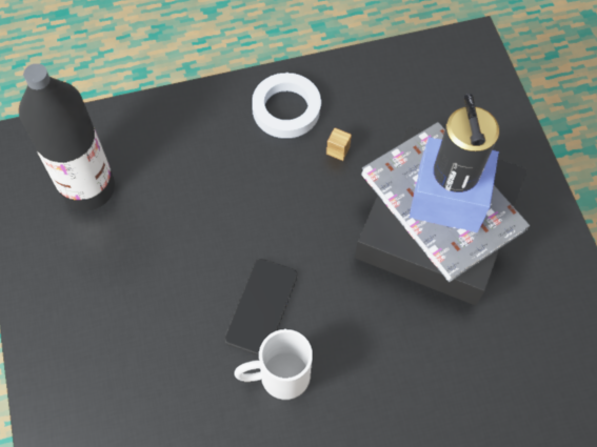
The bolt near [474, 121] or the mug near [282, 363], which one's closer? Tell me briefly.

The bolt is closer.

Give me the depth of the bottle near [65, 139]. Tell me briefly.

Roughly 1.13 m from the viewpoint.

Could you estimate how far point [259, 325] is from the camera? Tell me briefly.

Approximately 1.23 m.

